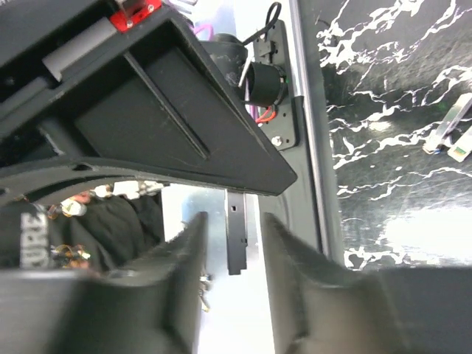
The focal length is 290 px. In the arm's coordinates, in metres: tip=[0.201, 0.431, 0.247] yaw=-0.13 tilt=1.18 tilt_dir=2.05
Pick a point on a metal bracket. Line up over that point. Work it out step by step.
Metal bracket: at (234, 200)
Spot straight below the gripper: (426, 197)
Gap right in the image ≈ 0.020 m, ignoring height (the point only appears left of the landing spot because of the viewpoint)
Gap up in the image ≈ 0.011 m
Image right, in the arm's axes = (cos(yaw), sin(yaw)) = (cos(-0.13), sin(-0.13)) = (0.992, -0.130)
Image up, in the arm's axes = (-sin(yaw), cos(yaw)) = (0.130, 0.992)
Move = gap right * image right + gap up * image up = 0.020 * (0.992, -0.130) + 0.011 * (0.130, 0.992) = (0.021, 0.008) m
Target = tip + move = (0.201, 0.431) + (0.021, 0.008) = (0.222, 0.439) m
Distance to move = sqrt(0.021^2 + 0.008^2) = 0.022 m
Lined up to begin with (within 0.02 m)? 0.022 >= 0.02, so no
